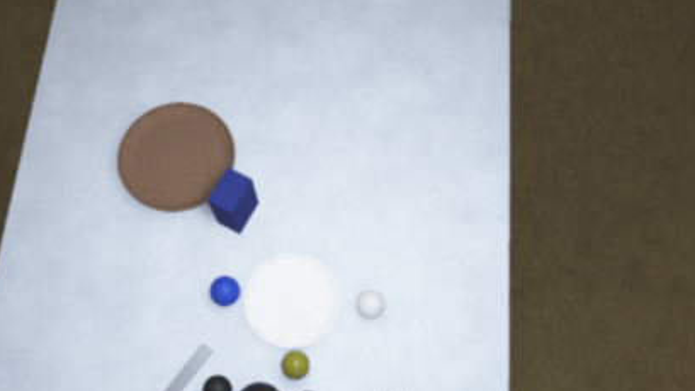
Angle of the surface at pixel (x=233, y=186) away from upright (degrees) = 89
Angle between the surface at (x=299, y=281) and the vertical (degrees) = 90
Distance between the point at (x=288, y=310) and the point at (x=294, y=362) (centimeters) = 8.7
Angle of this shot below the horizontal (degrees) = 69
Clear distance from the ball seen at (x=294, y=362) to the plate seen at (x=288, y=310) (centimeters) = 0.7
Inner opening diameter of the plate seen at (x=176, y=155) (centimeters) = 17.1
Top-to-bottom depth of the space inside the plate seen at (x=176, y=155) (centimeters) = 1.3
